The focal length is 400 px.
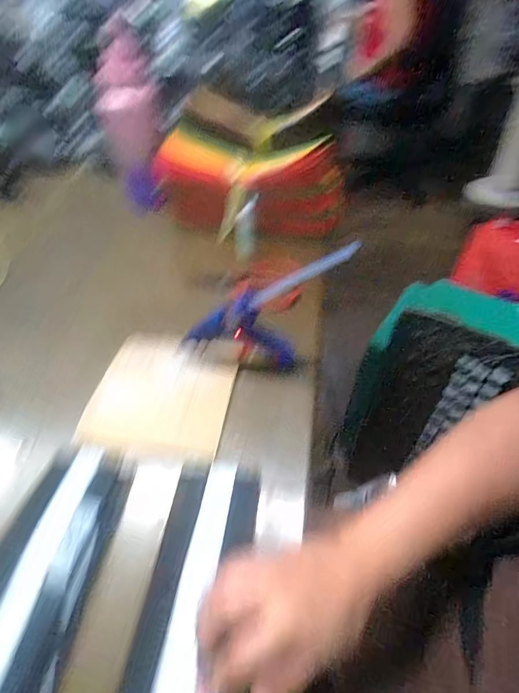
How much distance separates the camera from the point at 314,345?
0.492 m

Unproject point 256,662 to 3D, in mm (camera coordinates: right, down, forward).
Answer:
(-2, 212, 267)

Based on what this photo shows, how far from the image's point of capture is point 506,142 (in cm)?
143.5

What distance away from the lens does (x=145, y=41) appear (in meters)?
0.732

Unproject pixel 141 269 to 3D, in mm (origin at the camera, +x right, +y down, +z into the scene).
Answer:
(-236, -153, 795)

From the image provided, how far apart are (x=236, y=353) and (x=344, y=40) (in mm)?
1902

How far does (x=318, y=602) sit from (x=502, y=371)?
57.2cm

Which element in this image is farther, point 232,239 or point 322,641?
point 232,239

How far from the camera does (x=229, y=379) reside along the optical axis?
502 millimetres

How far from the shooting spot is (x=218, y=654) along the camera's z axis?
0.884 feet

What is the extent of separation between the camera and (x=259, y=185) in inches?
24.59

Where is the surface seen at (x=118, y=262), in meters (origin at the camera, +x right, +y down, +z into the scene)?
(-0.278, -0.165, 0.788)

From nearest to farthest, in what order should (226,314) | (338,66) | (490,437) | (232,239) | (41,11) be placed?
1. (490,437)
2. (226,314)
3. (232,239)
4. (41,11)
5. (338,66)

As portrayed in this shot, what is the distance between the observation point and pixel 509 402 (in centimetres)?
35.9

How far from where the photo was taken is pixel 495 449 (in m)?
0.347

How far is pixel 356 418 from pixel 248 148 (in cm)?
61.0

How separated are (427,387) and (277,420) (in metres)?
0.464

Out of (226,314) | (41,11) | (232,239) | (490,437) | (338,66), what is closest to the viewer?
(490,437)

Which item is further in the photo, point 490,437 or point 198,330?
point 198,330

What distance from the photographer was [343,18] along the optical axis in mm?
1613

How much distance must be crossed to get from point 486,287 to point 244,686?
1.740 metres

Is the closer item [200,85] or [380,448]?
[200,85]

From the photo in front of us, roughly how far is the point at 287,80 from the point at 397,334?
0.501 meters
